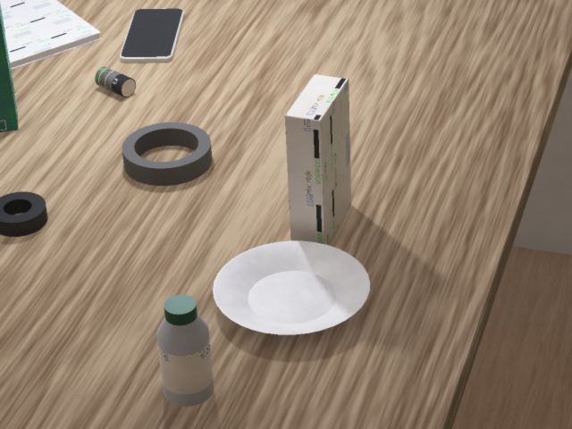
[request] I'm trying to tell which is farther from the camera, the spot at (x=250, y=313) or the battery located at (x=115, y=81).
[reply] the battery located at (x=115, y=81)
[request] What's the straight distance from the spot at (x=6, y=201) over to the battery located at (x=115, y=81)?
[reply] 0.28m
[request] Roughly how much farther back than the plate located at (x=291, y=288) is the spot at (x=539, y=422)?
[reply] 0.91m
